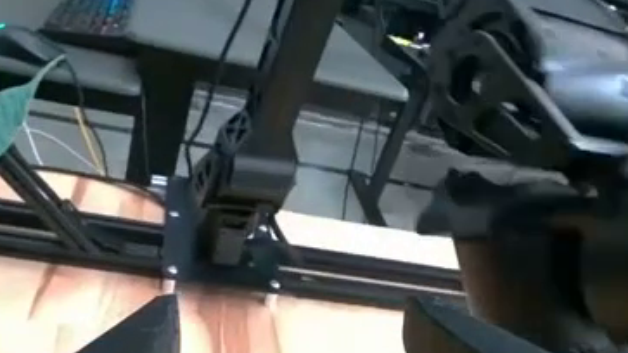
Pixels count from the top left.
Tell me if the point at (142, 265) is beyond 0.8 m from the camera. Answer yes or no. no
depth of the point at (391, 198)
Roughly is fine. 2.98 m
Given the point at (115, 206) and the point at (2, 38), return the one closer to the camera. the point at (115, 206)
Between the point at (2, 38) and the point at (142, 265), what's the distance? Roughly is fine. 0.45 m
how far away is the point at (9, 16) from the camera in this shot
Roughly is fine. 0.90 m
